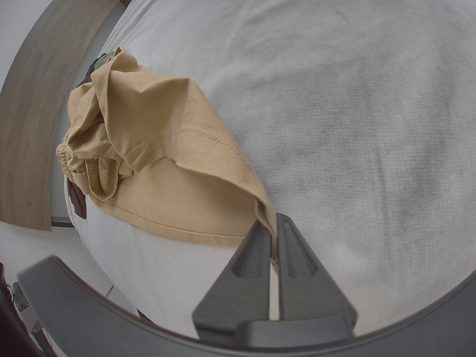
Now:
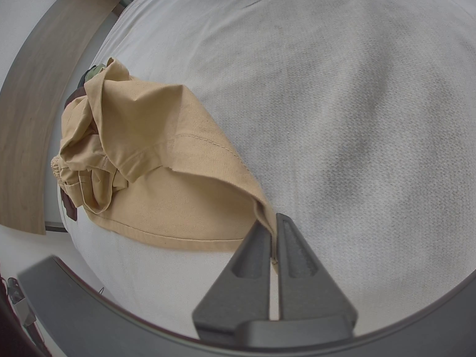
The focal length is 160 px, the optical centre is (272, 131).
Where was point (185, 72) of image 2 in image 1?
[225, 55]
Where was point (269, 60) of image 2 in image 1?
[338, 48]
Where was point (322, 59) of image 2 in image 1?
[396, 52]
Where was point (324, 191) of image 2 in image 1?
[412, 189]
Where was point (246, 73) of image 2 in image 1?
[311, 59]
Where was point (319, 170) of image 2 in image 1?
[408, 167]
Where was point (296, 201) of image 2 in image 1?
[385, 202]
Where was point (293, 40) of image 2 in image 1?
[361, 29]
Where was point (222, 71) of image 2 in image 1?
[279, 55]
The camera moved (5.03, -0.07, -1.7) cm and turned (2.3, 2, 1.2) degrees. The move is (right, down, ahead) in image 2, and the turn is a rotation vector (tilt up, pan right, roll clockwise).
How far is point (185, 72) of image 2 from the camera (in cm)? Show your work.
Same point in image 1: (225, 55)
Lens distortion: too large to triangulate
Depth by eye ≈ 17.4 cm
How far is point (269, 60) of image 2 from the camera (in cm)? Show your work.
Same point in image 1: (338, 48)
Lens distortion: too large to triangulate
Depth by eye ≈ 13.5 cm
